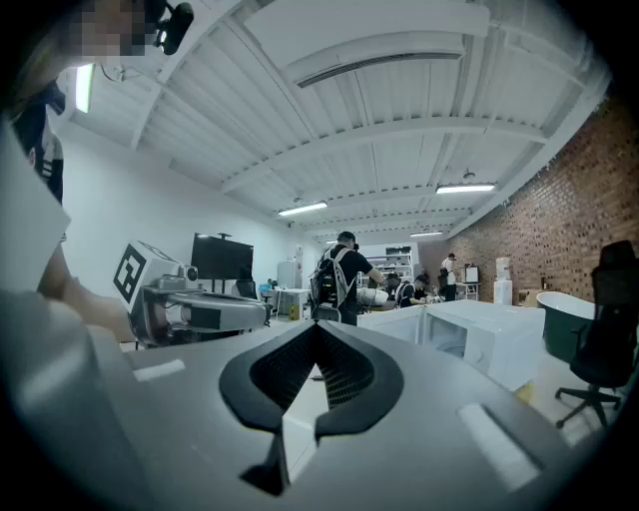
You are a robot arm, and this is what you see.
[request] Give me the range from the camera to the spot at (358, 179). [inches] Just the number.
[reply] 105.3
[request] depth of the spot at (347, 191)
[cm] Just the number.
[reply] 309.4
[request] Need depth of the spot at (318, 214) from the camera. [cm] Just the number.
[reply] 418.1
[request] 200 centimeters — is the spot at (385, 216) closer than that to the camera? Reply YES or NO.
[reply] NO
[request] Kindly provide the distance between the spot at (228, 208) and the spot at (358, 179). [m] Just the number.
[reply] 2.788
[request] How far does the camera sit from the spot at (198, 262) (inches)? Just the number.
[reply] 77.2
